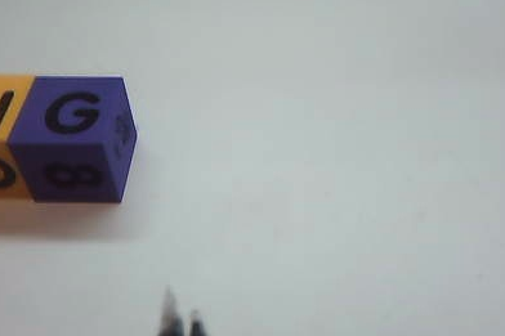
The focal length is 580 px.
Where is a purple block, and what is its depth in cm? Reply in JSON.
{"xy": [72, 138], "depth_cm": 30.0}
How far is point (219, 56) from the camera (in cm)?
41.9
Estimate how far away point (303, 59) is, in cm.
41.1
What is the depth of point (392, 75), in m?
0.397
